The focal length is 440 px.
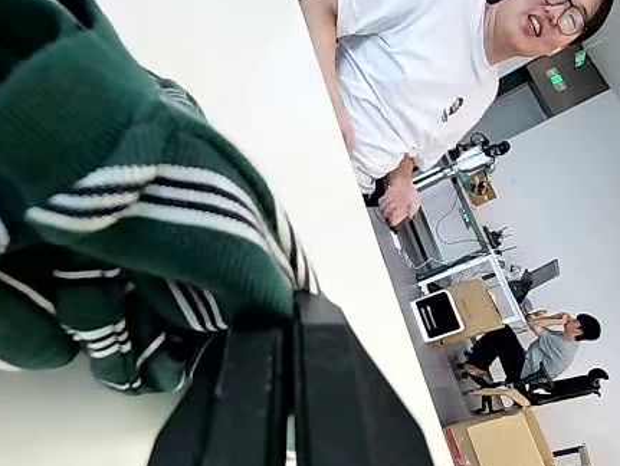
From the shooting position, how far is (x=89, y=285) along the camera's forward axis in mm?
94

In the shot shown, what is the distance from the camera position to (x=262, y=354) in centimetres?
6.9

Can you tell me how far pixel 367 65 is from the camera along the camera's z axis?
988 millimetres

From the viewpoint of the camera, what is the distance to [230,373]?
65 millimetres

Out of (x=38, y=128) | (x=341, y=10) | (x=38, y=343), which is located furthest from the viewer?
(x=341, y=10)

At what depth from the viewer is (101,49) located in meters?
0.066

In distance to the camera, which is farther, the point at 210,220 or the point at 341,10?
the point at 341,10

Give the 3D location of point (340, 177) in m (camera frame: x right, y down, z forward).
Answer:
(0.033, -0.061, 0.484)

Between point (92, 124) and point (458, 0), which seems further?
point (458, 0)

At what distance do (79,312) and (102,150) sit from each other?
0.154 feet

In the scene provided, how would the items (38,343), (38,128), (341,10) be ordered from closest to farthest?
(38,128)
(38,343)
(341,10)

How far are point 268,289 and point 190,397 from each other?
2.2cm

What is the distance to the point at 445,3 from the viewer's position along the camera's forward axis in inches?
37.99

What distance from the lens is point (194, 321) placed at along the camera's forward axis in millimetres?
88

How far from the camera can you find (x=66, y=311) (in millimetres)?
94

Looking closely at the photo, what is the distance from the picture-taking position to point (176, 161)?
68 mm

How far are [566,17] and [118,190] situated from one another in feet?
3.753

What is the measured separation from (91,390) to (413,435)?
110mm

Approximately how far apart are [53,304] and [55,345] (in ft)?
0.037

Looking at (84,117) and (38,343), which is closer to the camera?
(84,117)

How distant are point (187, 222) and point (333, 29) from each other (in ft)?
3.187

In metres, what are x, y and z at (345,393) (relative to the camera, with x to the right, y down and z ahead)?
(0.005, 0.023, 0.062)

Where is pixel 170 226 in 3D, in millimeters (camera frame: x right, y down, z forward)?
(-22, -1, 68)
